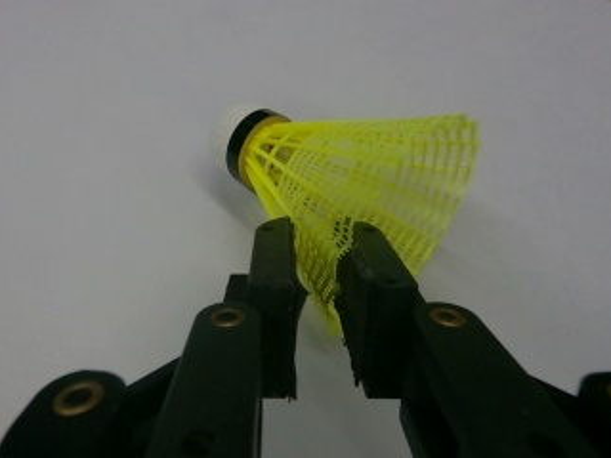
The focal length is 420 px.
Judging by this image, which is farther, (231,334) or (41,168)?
(41,168)

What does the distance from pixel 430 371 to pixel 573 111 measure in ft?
0.531

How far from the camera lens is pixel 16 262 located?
0.432ft

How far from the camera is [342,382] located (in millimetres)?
123

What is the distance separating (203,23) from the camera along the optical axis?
187 mm

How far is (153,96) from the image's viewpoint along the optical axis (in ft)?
0.547

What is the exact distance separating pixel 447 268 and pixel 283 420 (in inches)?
2.84

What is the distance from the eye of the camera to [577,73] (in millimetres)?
187

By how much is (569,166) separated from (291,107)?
110 millimetres

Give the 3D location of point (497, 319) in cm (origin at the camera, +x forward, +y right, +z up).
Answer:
(13.5, 6.1, -2.9)

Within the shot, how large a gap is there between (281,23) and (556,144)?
0.127m

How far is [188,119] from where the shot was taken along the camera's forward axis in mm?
162

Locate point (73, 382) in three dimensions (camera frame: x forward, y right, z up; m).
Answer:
(0.058, -0.034, -0.022)

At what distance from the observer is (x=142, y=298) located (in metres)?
0.130

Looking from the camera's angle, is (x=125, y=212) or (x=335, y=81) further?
(x=335, y=81)

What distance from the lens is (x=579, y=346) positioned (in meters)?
0.134

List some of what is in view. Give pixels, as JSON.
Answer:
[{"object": "mesh skirt", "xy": [363, 176]}]
